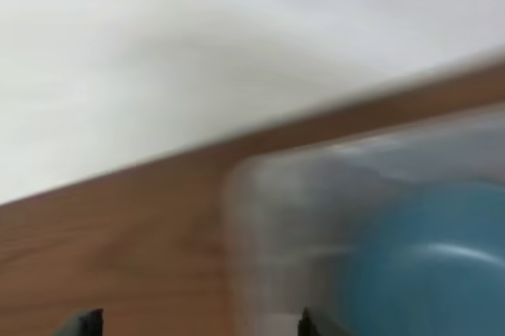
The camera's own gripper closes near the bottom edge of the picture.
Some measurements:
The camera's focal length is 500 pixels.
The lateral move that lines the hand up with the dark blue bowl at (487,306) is 0.20 m right.
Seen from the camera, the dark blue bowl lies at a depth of 0.32 m.
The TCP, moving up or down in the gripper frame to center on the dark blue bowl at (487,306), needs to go 0.16 m down.
